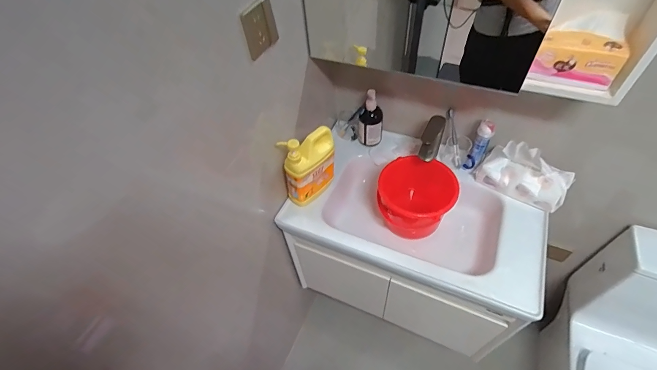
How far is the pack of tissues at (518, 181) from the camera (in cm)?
87.4
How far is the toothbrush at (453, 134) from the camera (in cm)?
97.7
